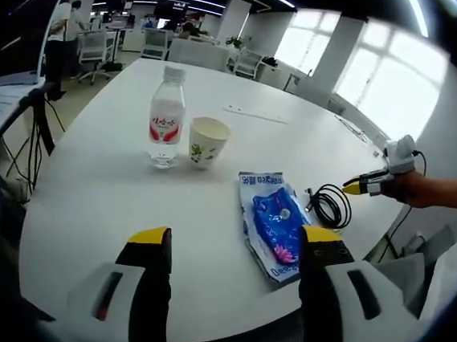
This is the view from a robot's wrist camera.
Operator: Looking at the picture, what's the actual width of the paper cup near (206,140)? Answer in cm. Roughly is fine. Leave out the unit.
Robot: 6
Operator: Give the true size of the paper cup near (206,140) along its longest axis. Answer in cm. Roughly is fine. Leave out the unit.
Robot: 9
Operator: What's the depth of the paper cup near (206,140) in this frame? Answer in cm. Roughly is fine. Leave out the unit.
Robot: 27
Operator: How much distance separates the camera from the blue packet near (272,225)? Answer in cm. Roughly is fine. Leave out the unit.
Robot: 25
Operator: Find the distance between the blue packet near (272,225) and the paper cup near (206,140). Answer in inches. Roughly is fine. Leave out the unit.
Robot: 7
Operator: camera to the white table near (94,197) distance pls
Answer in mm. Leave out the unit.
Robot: 187
